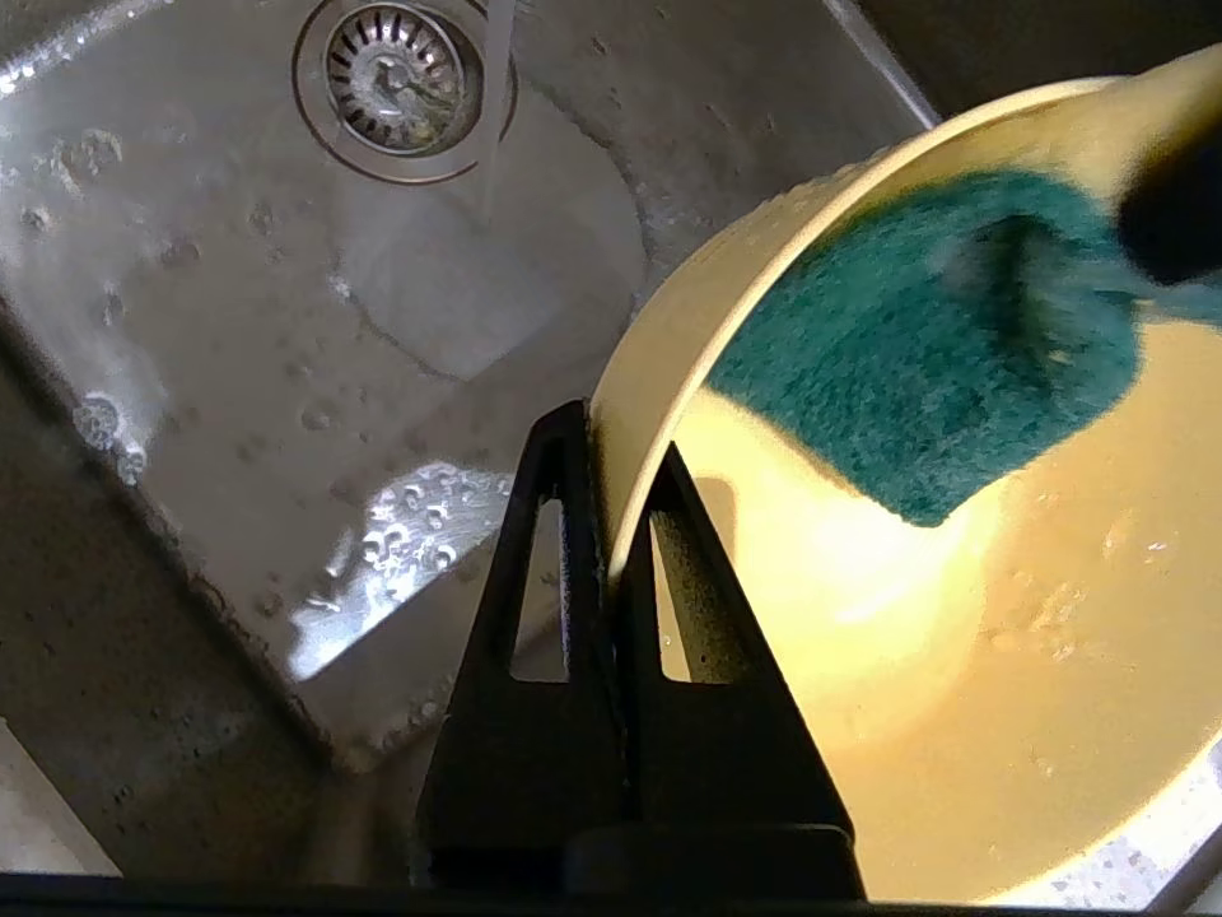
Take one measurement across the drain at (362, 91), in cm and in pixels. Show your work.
True span ≈ 9.4 cm
Endpoints: (295, 91), (480, 91)
Span in the image = 480 − 295 = 185 px
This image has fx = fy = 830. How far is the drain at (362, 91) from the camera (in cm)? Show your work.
Depth = focal length × true span / span in the image = 830 × 9.4 / 185 = 42.2 cm
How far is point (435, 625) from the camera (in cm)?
39.9
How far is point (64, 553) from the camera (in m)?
0.286
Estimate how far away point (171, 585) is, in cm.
35.9
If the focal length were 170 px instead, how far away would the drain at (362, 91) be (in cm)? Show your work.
Depth = focal length × true span / span in the image = 170 × 9.4 / 185 = 8.6 cm
